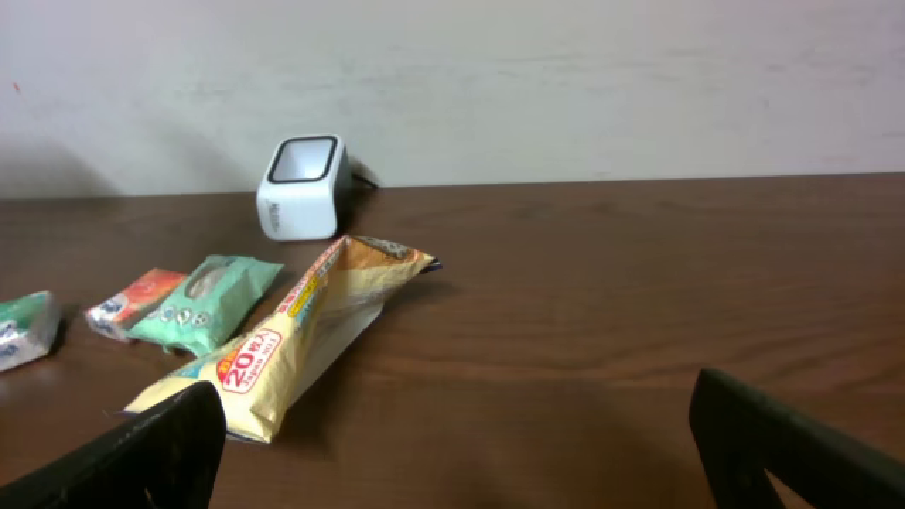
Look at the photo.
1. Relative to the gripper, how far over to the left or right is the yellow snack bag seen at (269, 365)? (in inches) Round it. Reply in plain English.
The lateral shift required before the jaws line up with the yellow snack bag seen at (269, 365) is 4 in left.
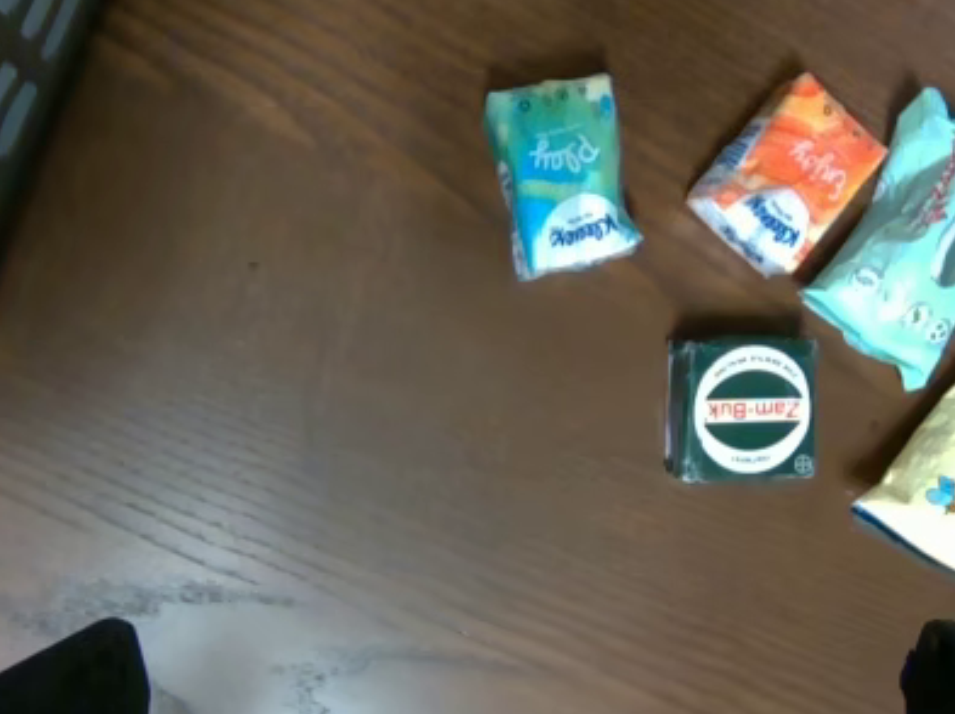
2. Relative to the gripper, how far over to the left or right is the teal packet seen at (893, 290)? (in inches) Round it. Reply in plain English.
The lateral shift required before the jaws line up with the teal packet seen at (893, 290) is 6 in right.
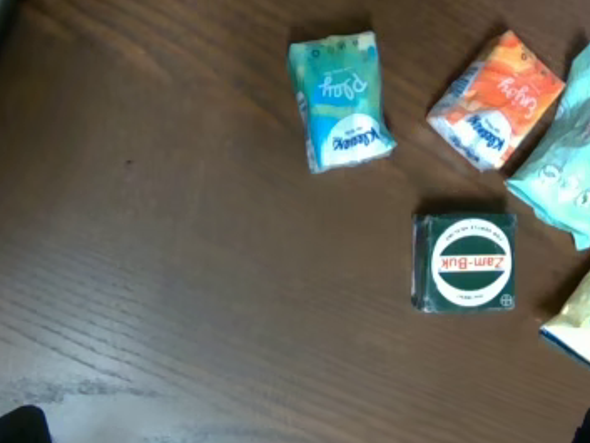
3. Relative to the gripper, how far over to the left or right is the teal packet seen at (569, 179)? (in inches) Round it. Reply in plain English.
The lateral shift required before the jaws line up with the teal packet seen at (569, 179) is 6 in right.
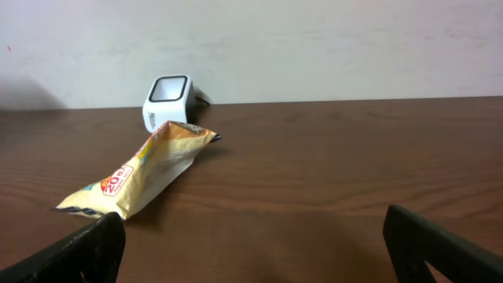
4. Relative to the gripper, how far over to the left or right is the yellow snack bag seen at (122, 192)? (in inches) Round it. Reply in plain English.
The lateral shift required before the jaws line up with the yellow snack bag seen at (122, 192) is 5 in left.
